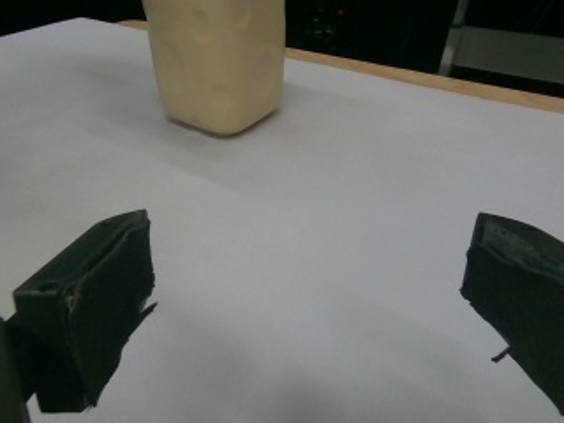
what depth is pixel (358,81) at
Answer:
approximately 39.5 cm
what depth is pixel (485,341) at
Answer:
approximately 16.5 cm
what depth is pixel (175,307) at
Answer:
approximately 17.5 cm
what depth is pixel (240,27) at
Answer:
approximately 24.9 cm
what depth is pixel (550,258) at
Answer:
approximately 7.3 cm
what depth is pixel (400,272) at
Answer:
approximately 19.5 cm
